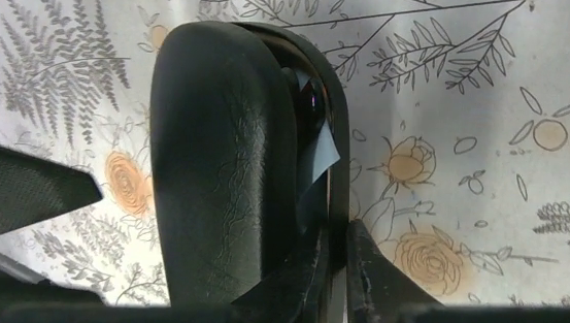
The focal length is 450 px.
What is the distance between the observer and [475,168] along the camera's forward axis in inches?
5.43

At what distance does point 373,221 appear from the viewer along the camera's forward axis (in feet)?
0.557

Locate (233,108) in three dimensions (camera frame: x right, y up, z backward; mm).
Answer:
(-12, 13, -113)

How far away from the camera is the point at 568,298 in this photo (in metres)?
0.130

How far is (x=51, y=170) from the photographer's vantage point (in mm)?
173

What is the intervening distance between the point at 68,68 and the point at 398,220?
21.7 cm

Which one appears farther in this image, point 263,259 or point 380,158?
point 380,158

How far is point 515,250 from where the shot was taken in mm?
137

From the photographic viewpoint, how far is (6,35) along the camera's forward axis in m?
0.313

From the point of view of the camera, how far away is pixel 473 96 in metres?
0.132

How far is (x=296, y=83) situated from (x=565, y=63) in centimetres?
7.4

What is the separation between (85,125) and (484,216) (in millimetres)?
239

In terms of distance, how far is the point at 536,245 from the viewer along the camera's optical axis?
0.132m

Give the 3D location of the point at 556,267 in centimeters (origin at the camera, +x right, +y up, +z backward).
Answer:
(8.5, -3.3, -13.0)

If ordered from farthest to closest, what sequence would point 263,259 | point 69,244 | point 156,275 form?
point 69,244, point 156,275, point 263,259

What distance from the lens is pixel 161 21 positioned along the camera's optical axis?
0.214 m

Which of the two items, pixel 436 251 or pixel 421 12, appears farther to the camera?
pixel 436 251

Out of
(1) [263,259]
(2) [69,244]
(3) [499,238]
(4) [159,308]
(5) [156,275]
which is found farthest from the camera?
(2) [69,244]

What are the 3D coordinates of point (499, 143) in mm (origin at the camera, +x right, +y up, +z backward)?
(66, 6, -131)

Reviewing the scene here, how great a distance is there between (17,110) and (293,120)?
30.1 cm

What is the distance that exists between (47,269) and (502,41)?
40.0 centimetres

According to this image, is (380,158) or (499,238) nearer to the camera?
(499,238)

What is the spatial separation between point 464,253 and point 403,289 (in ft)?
0.248
